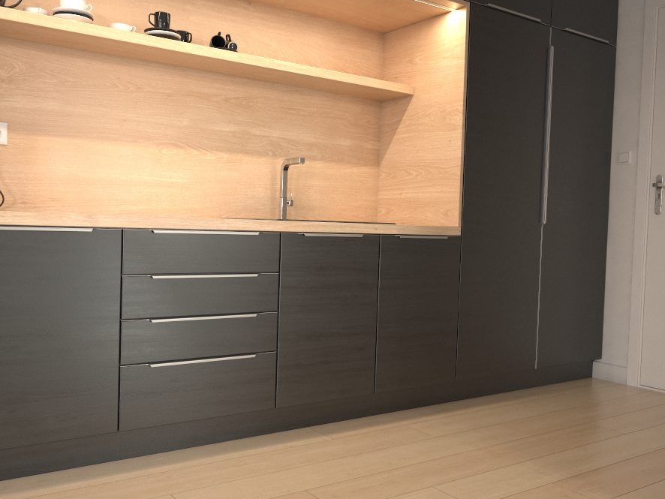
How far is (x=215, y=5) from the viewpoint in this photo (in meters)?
3.00

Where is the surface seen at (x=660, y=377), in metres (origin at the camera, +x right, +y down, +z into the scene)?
(1.76, 0.69, 3.62)

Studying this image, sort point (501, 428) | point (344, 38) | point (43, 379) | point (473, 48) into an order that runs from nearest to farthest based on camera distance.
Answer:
point (43, 379)
point (501, 428)
point (473, 48)
point (344, 38)

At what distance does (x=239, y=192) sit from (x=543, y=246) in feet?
5.29

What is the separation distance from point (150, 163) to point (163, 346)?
3.01 feet

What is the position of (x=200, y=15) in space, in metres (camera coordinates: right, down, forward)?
(-0.59, -1.05, 2.96)

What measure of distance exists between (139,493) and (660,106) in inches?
127

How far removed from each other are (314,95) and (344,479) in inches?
75.4

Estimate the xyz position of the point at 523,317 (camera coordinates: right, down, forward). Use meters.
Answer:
(0.98, 0.35, 3.46)

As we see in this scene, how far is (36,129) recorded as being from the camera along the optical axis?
258 cm

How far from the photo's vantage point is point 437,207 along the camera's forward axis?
3.25 meters

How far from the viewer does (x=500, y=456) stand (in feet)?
8.17

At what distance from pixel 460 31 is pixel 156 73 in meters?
1.42

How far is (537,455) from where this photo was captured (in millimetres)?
2524

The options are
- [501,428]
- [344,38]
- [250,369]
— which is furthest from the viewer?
[344,38]

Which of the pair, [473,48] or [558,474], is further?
[473,48]

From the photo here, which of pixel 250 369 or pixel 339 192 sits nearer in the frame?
pixel 250 369

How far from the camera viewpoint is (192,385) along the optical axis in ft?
7.82

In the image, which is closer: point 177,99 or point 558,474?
point 558,474

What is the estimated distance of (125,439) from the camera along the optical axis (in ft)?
7.54

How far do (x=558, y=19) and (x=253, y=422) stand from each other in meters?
2.57

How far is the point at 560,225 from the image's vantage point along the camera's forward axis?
11.8ft

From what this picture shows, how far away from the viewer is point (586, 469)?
2.39 m
